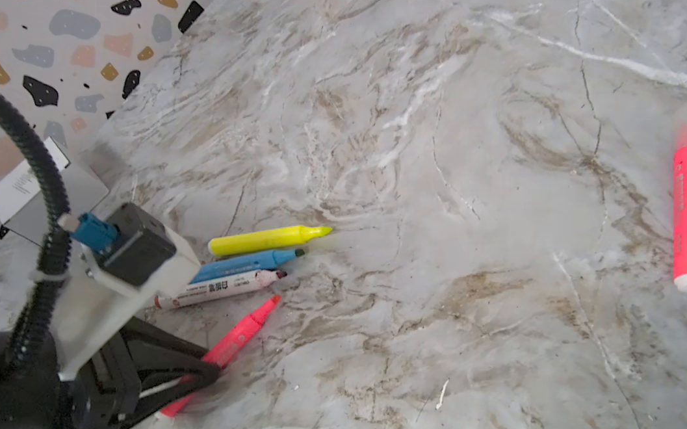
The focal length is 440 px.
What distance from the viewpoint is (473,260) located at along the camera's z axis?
30.7 cm

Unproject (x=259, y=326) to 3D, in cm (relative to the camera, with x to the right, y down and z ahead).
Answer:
(-6.4, 8.5, 35.9)

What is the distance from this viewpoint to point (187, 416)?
1.140ft

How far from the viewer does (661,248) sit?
249mm

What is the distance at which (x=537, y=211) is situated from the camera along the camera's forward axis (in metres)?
0.306

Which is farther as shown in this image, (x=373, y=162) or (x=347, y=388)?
(x=373, y=162)

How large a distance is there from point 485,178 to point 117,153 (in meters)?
0.489

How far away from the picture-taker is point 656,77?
1.056ft

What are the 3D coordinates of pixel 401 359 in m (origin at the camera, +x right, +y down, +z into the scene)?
(0.041, 0.094, 0.290)

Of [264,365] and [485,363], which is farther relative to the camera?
[264,365]

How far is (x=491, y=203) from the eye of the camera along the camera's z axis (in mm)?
328

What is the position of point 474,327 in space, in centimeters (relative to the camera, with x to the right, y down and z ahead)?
(8.9, 7.1, 27.8)

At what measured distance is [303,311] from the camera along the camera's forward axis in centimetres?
35.3

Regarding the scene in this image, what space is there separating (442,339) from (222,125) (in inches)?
15.07

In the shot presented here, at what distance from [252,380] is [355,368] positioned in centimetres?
8.6

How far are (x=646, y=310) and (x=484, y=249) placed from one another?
112mm

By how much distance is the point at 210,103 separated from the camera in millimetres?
599

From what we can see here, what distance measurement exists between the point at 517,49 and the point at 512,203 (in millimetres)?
168

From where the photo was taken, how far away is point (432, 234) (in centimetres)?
33.7

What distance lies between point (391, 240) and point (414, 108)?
0.140 m

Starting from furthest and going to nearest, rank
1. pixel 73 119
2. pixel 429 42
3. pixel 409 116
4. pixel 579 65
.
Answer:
pixel 73 119
pixel 429 42
pixel 409 116
pixel 579 65

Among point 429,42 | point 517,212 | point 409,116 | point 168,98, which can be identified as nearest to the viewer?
point 517,212

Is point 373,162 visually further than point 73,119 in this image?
No
